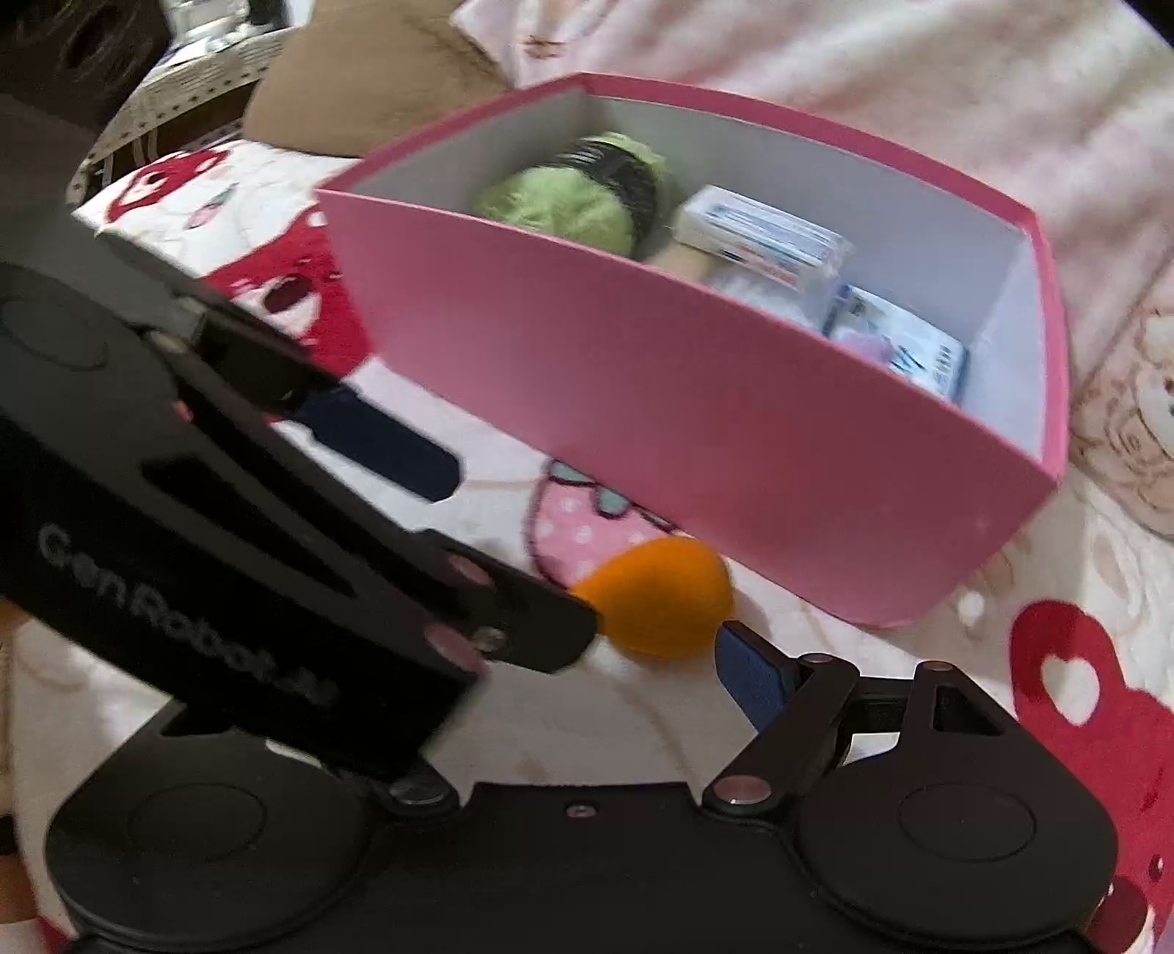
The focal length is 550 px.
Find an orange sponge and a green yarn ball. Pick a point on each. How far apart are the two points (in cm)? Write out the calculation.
Orange sponge: at (662, 601), depth ≈ 16.5 cm
Green yarn ball: at (548, 200), depth ≈ 24.2 cm
Offset across the image ≈ 18.6 cm
Depth offset = 24.2 - 16.5 = 7.7 cm
Total distance = sqrt(offset across the image^2 + depth offset^2) = sqrt(18.6^2 + 7.7^2) = 20.1 cm
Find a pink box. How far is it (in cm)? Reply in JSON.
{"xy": [862, 492], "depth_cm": 13.5}
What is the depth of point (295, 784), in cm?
5.2
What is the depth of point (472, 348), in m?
0.21
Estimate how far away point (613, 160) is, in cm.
25.7
